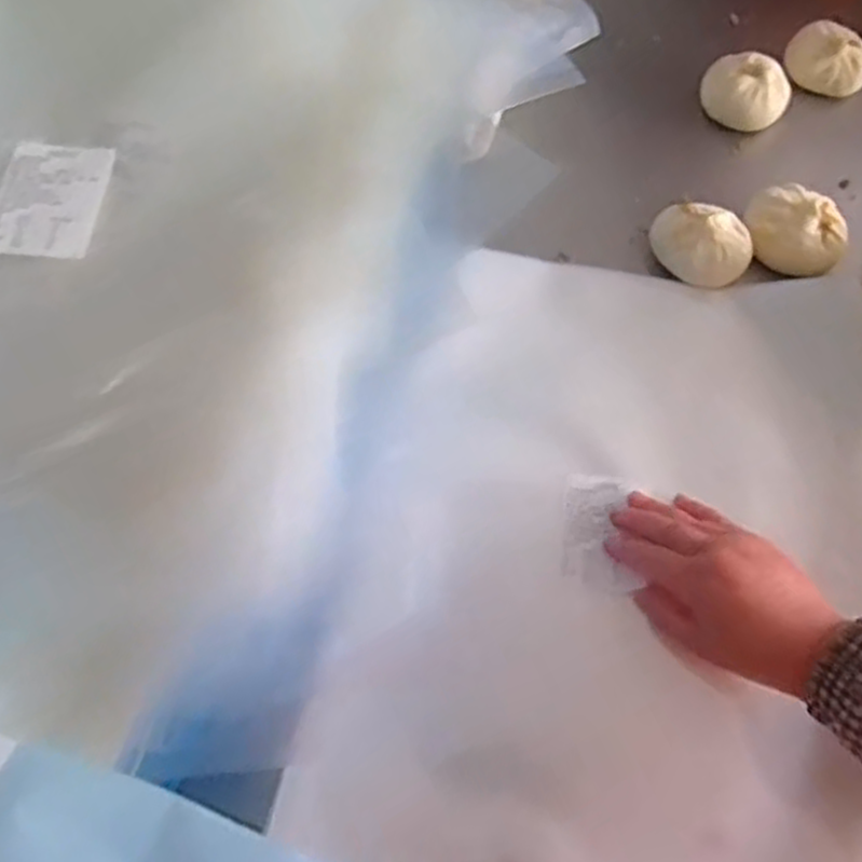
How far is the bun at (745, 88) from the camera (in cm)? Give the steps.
Edges: (698, 92), (792, 92)
Physical size ≈ 8.4 cm
Size in the image = 792 - 698 = 94 px
Focal length ≈ 840 px
Depth = focal length × physical size / size in the image = 840 × 8.4 / 94 = 75.1 cm
